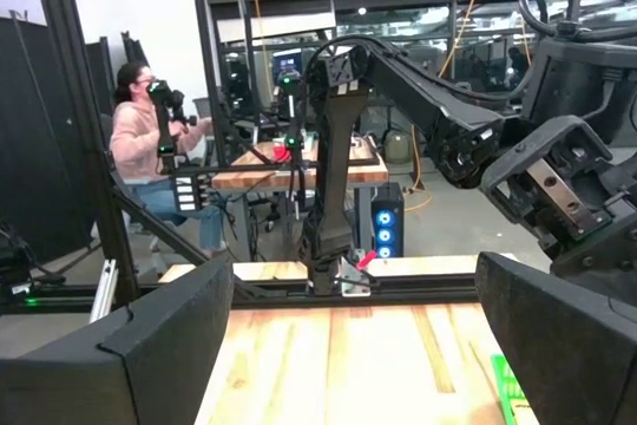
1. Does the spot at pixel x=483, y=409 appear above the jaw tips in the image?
No.
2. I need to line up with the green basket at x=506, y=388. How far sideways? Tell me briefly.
It's 203 millimeters right.
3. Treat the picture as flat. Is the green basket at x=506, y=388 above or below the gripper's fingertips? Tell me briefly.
In the picture, the green basket at x=506, y=388 is below the gripper's fingertips.
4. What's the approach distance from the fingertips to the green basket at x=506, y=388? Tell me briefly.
260 millimeters more.
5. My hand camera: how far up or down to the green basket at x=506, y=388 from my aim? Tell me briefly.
Shift 305 millimeters down to line up.
